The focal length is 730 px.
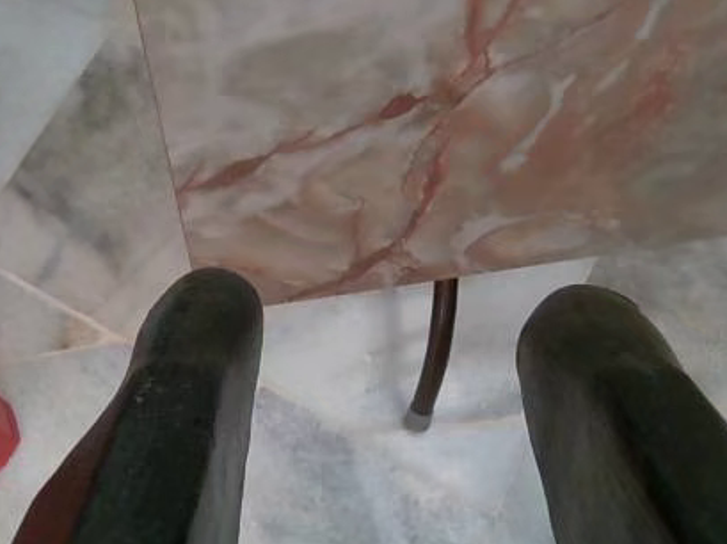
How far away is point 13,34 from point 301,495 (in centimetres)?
68.6

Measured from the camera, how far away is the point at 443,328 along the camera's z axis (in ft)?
2.118

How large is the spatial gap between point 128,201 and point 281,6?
23.04 inches

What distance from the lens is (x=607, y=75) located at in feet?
1.216

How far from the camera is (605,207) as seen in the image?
1.617 ft

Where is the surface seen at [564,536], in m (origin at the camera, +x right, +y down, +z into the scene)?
(0.025, 0.033, 0.090)

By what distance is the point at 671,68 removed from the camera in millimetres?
377

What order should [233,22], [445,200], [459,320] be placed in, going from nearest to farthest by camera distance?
[233,22] < [445,200] < [459,320]

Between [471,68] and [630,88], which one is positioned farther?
[630,88]

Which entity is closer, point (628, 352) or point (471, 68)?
point (628, 352)

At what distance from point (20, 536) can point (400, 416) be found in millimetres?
699

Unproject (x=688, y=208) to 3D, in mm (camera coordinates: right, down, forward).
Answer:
(234, -45, 525)

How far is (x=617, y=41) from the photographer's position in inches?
13.77

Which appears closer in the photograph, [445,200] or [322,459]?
[445,200]

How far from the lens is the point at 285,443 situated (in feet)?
2.344

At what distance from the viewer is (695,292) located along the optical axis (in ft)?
2.784

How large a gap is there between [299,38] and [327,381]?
49.5 centimetres

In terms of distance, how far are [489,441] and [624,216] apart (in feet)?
1.039

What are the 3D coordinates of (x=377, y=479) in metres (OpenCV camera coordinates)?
(0.013, 0.207, 0.708)

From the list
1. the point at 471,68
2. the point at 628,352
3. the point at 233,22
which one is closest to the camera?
the point at 628,352

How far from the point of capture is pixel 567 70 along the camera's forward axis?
0.361m

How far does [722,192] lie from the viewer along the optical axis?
51.5 centimetres

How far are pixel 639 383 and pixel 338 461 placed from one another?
26.09 inches
